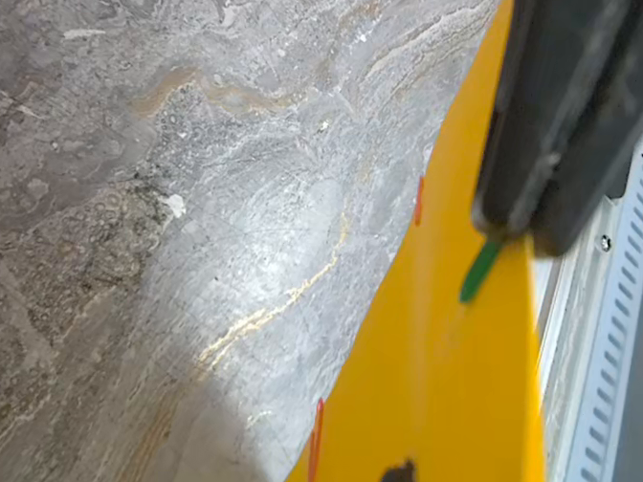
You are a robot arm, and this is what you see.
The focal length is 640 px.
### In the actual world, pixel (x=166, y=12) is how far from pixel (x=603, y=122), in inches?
Approx. 8.3 inches

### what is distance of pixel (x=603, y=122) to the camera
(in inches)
Approx. 2.8 inches

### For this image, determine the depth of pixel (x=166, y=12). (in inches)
Approx. 9.7 inches

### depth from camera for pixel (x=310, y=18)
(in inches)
Approx. 11.1 inches

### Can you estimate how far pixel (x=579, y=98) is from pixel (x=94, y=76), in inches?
Approx. 7.9 inches

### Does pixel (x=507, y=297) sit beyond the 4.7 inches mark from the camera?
No

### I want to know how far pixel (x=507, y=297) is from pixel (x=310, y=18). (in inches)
Approx. 8.8 inches

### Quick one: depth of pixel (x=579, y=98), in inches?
Approx. 2.8 inches

